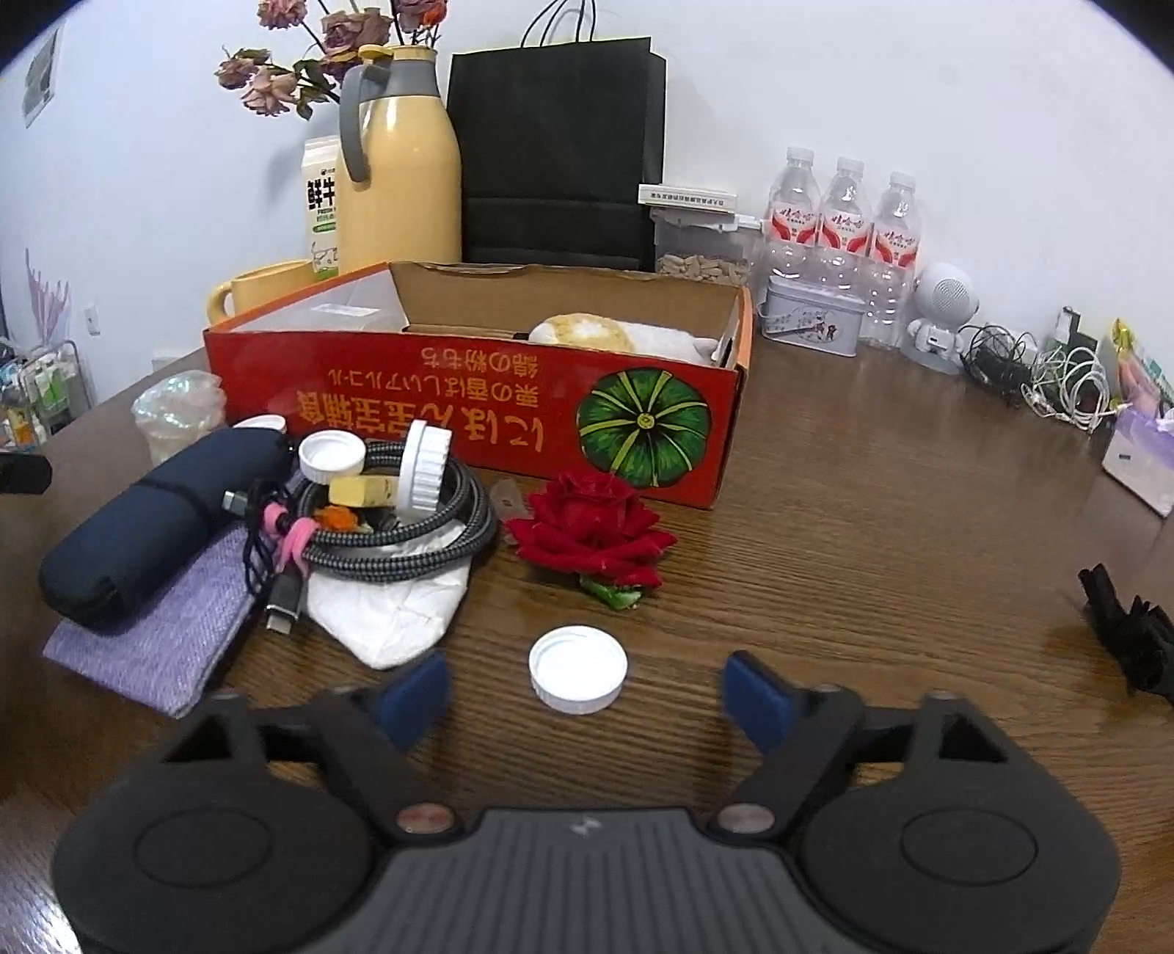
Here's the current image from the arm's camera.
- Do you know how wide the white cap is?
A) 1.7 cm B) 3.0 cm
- B
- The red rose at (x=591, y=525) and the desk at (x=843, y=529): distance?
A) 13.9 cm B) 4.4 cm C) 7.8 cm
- A
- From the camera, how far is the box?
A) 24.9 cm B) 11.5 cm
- A
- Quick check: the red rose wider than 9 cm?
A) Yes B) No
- B
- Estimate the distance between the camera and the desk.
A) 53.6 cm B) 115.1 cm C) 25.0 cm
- C
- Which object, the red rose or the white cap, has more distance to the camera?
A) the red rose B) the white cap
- A
